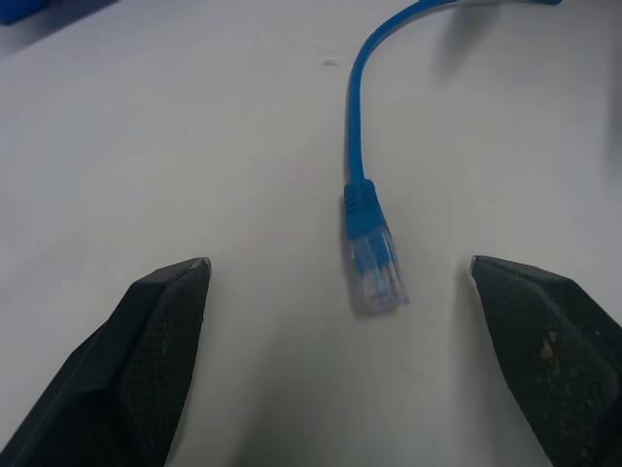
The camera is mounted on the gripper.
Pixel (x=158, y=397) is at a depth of 68 mm.
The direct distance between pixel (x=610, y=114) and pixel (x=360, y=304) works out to 133 mm.
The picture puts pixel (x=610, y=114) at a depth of 149 mm.
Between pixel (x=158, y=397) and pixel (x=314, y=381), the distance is 37 mm.
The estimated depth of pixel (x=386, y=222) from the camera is 108 mm.
